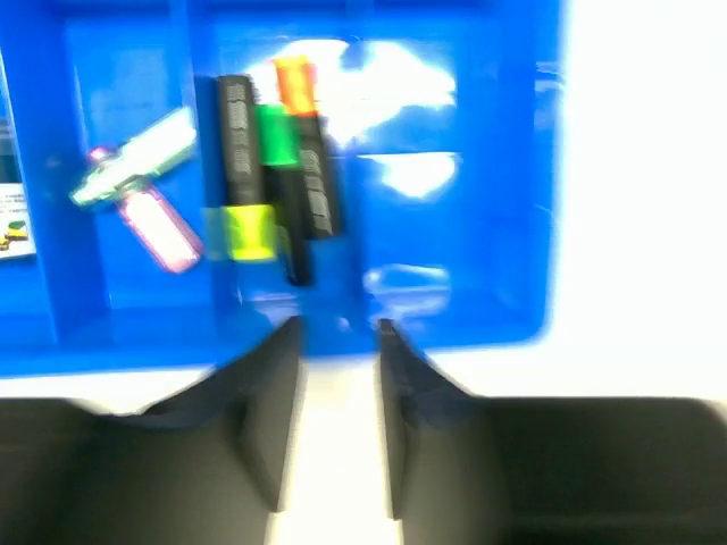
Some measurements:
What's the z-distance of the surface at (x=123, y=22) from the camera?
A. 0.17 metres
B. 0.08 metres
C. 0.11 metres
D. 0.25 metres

D.

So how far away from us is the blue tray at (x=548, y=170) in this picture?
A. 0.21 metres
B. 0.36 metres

A.

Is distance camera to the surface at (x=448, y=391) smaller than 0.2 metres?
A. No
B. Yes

B.

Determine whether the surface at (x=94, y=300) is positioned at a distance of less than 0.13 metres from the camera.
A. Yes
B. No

B.

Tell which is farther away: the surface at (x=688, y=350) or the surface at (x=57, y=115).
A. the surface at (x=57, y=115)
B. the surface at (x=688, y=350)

B.

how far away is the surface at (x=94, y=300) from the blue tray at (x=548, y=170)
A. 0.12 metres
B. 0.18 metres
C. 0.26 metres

C.

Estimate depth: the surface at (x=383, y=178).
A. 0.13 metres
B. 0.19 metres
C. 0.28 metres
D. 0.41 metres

C.

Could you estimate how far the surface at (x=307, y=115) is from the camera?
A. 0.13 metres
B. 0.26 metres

B.

